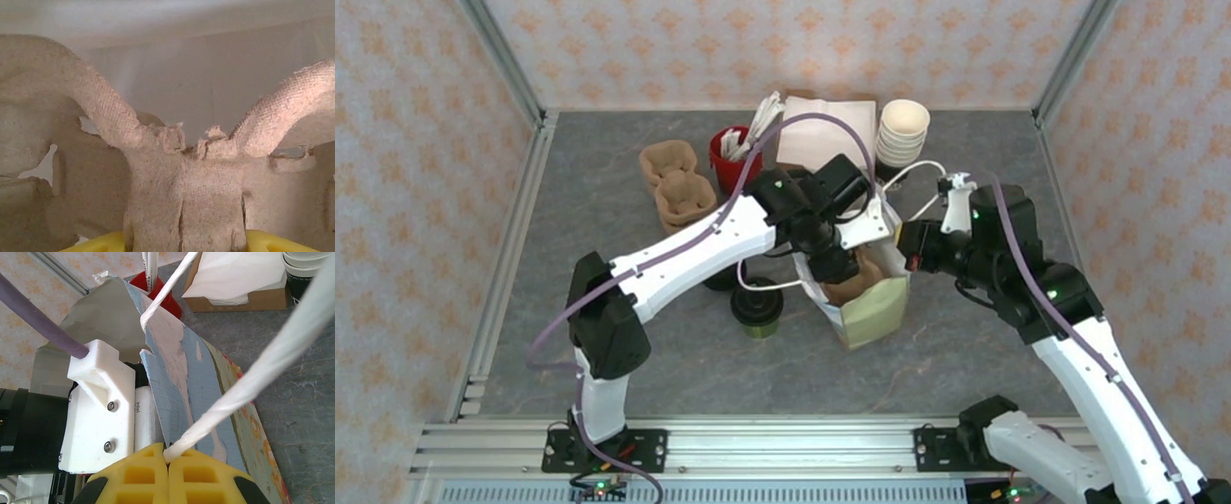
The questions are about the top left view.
Is the carrier @ (10, 158) or the point at (325, 79) the nearer one? Answer in a sentence. -> The nearer one is the point at (325, 79).
Is the point at (65, 18) or the point at (45, 195) the nearer one? Answer in a sentence. -> The nearer one is the point at (45, 195).
Is the point at (33, 140) or the point at (275, 102) the nearer one? Answer in a sentence. -> The nearer one is the point at (275, 102).
